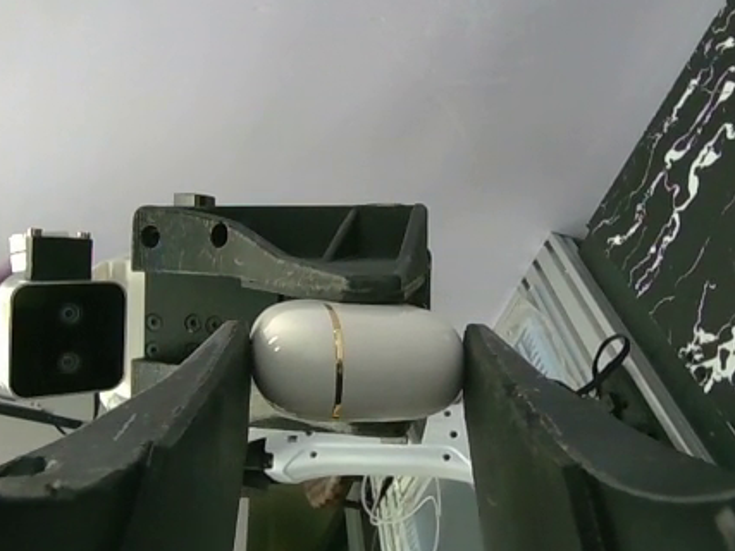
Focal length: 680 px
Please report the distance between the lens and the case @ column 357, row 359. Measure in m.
0.130 meters

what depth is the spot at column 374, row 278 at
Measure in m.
0.149 meters

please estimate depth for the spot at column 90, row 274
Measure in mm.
260 millimeters

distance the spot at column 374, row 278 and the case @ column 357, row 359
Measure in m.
0.024 meters

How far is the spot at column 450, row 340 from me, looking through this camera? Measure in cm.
13.8 centimeters

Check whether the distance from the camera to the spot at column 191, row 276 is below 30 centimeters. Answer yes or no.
yes

